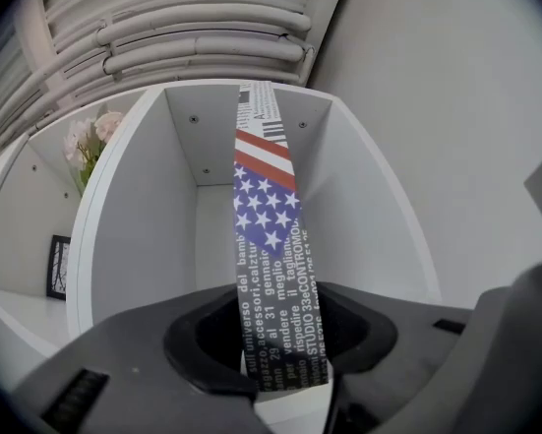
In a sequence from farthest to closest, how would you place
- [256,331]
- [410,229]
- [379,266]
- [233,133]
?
1. [233,133]
2. [379,266]
3. [410,229]
4. [256,331]

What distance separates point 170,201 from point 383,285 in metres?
0.315

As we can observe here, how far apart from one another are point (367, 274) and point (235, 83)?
320 millimetres

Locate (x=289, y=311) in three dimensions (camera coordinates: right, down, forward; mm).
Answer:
(9, 49, 69)

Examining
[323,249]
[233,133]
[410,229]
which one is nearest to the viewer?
[410,229]

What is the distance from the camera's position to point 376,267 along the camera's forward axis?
15.9cm

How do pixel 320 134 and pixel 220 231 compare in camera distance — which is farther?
pixel 220 231

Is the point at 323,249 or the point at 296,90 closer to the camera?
the point at 296,90

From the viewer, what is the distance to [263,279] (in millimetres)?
75

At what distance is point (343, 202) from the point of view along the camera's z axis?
0.697ft

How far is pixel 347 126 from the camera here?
0.179m

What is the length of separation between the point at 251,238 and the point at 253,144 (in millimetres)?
66

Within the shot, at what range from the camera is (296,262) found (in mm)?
77

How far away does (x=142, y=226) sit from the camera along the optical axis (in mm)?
132

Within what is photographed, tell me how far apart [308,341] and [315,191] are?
261 millimetres

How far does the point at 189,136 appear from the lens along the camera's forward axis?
217 millimetres

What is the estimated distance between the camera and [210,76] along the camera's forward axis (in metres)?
0.560

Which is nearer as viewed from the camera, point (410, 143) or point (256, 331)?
point (256, 331)

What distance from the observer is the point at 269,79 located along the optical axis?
60.7cm

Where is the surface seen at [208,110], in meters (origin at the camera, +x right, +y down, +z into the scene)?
(-0.098, -0.159, 0.185)

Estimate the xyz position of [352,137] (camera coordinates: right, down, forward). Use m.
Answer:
(0.115, -0.113, 0.175)

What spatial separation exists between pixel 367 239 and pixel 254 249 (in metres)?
0.165

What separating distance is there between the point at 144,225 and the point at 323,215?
10.63 inches
